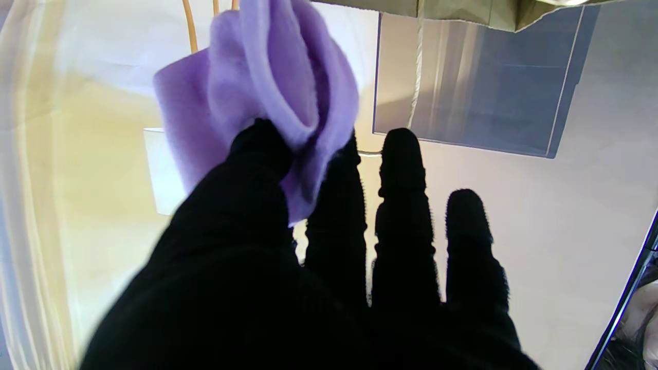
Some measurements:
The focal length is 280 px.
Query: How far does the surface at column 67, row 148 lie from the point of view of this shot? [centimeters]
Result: It's roughly 54.7 cm from the lens.
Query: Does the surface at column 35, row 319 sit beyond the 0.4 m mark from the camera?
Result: Yes.
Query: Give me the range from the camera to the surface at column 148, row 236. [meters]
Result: I'd estimate 0.605 m.
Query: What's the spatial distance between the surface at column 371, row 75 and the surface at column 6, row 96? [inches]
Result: Just about 26.9 in.
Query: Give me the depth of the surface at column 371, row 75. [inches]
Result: It's roughly 20.3 in from the lens.
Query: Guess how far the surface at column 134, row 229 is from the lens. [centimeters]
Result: About 59.9 cm from the camera.
